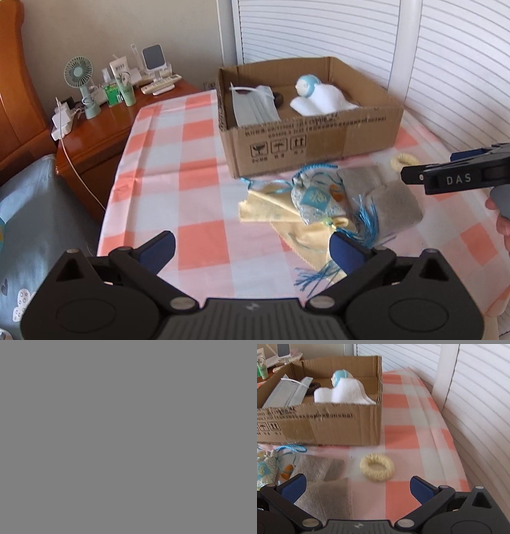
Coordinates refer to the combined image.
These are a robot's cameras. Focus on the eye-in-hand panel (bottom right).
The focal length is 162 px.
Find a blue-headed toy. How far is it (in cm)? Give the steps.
Pixel: (340, 376)
Endpoints: (331, 381), (349, 371)
Apparent size = √((349 - 331)² + (381 - 371)²) = 21 px
Physical size ≈ 4.3 cm
Distance = focal length · physical size / apparent size = 162 · 4.3 / 21 = 33.2 cm
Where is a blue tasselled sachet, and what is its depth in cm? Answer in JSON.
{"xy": [262, 468], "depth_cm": 19.6}
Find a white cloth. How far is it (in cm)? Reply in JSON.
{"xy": [344, 394], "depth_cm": 30.2}
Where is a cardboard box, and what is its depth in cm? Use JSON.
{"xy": [325, 428], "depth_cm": 22.7}
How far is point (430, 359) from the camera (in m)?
0.391
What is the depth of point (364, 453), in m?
0.246
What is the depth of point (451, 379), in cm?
30.7
